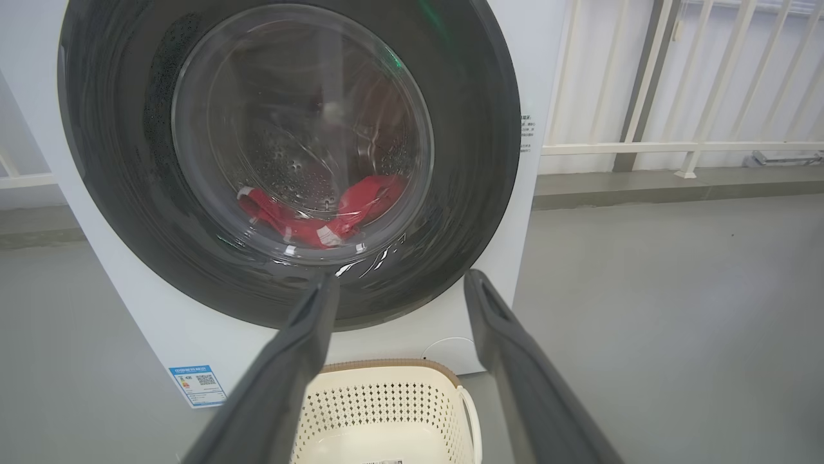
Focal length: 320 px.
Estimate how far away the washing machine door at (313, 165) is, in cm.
33.7
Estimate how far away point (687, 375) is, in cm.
65.1
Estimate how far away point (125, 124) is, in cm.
30.7
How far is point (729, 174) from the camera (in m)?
1.352
